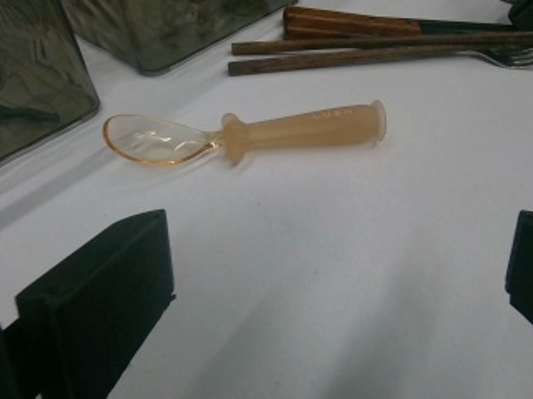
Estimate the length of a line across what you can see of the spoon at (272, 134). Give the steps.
Physical size ≈ 13.8 cm
Edges: (107, 143), (385, 128)
Apparent size = √((385 − 107)² + (143 − 128)²) = 278 px
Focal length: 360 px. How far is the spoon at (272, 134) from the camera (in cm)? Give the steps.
Distance = focal length × physical size ÷ apparent size = 360 × 13.8 ÷ 278 = 17.9 cm
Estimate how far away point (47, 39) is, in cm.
14.7
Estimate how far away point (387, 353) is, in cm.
12.7
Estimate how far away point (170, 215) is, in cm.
15.2
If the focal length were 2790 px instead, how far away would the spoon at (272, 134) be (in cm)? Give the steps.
Distance = focal length × physical size ÷ apparent size = 2790 × 13.8 ÷ 278 = 138.5 cm
